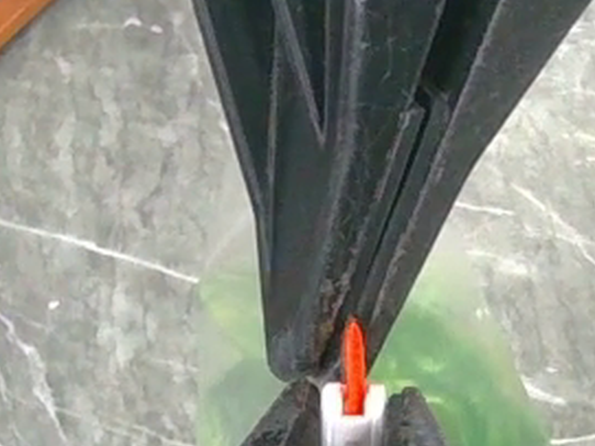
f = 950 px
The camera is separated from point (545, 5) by 0.129 metres.
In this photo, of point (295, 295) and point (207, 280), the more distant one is point (207, 280).
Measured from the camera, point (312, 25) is 0.147 metres away.
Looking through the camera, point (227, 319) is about 0.454 metres away.
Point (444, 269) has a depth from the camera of 0.439 metres.
